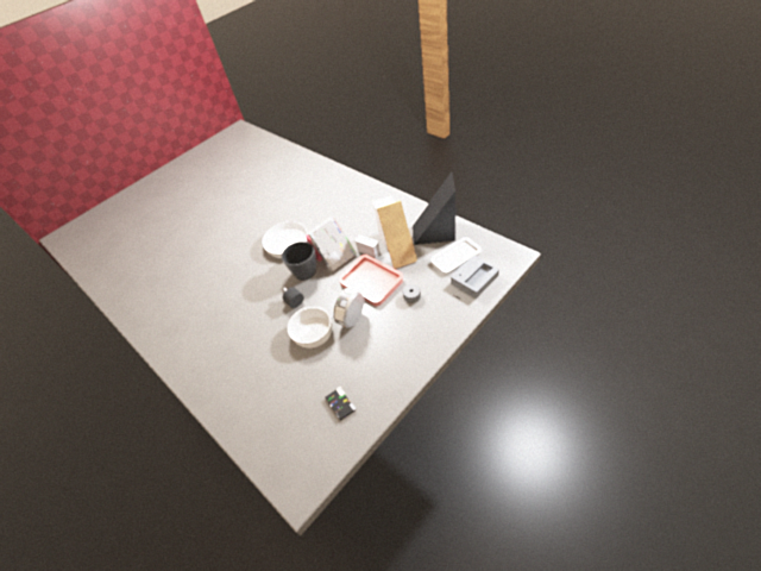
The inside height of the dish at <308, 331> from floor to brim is 3.0 cm.
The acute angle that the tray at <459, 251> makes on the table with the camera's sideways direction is 34°.
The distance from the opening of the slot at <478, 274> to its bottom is 1.3 cm.
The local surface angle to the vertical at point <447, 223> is 0°.
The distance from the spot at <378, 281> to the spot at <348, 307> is 15.3 cm.
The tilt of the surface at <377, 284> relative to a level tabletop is 0°.
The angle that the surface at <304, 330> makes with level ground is 1°.
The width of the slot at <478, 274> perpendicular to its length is 2.7 cm.
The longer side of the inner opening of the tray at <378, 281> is 11.9 cm.
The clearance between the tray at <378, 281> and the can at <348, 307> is 1.9 cm.
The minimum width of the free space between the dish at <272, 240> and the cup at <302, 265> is 3.2 cm.
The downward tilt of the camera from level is 49°.
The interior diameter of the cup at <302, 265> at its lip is 7.7 cm.
